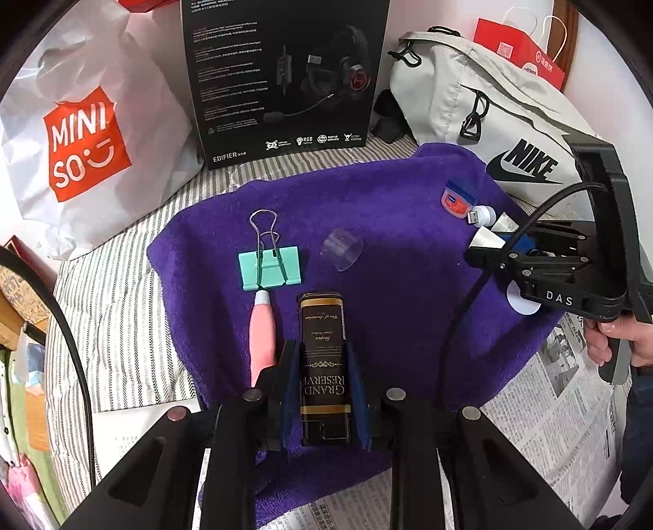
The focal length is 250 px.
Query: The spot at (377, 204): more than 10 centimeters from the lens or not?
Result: Yes.
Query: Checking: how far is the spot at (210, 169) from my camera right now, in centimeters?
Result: Approximately 25.8 centimeters.
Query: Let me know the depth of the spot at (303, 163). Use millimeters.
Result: Its depth is about 268 millimeters.
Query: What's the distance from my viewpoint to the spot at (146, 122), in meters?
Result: Approximately 0.140 meters.
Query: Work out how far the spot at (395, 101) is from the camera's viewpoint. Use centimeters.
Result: Looks like 29.7 centimeters.
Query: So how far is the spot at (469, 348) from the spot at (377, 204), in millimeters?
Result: The distance is about 152 millimeters.
